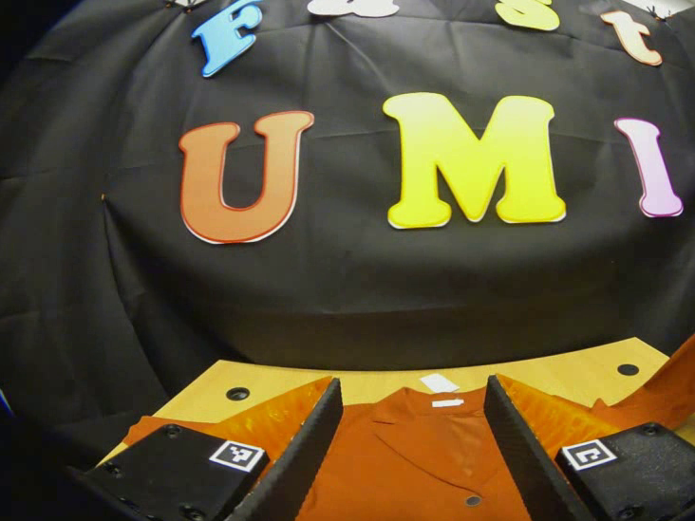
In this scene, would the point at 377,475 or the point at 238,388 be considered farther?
the point at 238,388

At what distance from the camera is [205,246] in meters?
0.605

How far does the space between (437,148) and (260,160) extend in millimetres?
353

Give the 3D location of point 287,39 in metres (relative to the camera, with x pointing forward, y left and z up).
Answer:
(0.544, 0.192, 0.594)

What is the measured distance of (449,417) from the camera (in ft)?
1.392

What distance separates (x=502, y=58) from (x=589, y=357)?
82.2cm

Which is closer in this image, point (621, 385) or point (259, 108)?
point (621, 385)

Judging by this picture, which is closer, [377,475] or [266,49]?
[377,475]

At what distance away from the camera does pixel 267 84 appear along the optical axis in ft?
1.867

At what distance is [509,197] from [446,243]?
15.8cm

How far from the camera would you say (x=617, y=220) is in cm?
44.7

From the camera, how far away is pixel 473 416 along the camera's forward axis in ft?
1.351

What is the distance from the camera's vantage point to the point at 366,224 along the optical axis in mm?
549

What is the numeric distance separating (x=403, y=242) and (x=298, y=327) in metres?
0.294

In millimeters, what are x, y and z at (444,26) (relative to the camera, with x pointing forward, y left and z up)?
(488, -181, 634)

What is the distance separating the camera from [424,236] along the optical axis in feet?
1.744

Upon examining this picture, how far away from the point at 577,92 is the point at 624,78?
0.230 metres

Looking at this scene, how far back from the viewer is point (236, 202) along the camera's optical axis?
1.931ft

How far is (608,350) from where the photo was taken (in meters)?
0.492

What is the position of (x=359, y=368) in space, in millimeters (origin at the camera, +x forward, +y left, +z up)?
(632, -17, -269)

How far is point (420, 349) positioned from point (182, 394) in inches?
21.43
